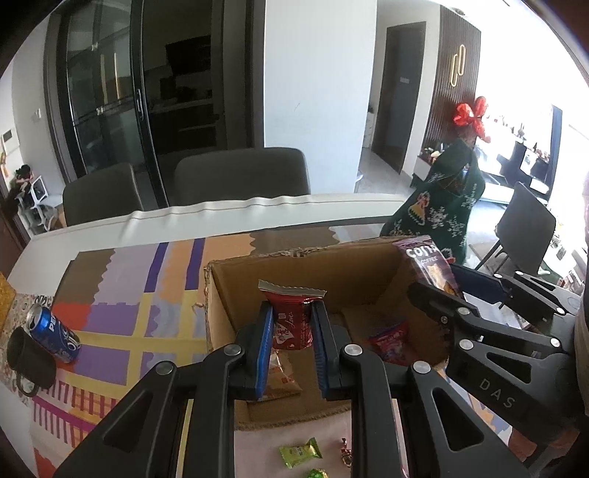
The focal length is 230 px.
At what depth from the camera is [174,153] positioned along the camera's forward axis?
276.4 centimetres

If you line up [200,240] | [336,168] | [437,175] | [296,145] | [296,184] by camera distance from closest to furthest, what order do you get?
[437,175] → [200,240] → [296,184] → [296,145] → [336,168]

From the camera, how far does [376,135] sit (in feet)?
9.903

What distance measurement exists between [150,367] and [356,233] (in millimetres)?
466

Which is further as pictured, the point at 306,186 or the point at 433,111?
the point at 433,111

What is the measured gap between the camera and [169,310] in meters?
0.323

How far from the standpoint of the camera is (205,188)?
0.557m

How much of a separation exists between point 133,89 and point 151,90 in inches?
91.44

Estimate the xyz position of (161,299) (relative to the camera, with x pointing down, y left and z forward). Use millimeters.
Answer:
(85, 223, 336)

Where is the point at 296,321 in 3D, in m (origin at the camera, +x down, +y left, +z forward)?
(0.038, -0.003, 0.115)

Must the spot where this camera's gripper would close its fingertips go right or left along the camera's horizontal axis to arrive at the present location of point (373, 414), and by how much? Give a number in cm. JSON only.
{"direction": "right", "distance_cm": 2.2}

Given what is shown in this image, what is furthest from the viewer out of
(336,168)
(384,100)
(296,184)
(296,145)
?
(384,100)

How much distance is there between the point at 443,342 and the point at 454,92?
8.796 feet

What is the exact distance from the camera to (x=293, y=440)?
0.650 feet

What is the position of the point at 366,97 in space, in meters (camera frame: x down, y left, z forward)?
(-0.874, -0.426, 1.027)

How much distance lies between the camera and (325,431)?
207mm

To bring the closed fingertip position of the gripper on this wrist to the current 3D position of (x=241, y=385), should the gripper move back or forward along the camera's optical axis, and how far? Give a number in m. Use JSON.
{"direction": "back", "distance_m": 0.068}

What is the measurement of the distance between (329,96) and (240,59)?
56.6 centimetres

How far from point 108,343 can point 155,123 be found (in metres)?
3.269

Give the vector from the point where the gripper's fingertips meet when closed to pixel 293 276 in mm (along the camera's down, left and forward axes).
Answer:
(-7, -2, 105)

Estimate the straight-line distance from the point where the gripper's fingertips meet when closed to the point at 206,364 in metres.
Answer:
0.071

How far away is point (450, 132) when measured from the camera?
1.834 metres

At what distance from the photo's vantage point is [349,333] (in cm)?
29.9

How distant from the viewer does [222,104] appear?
1166 mm

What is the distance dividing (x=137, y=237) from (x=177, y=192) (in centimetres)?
16.9

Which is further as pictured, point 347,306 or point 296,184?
point 296,184

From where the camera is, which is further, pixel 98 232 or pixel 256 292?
pixel 98 232
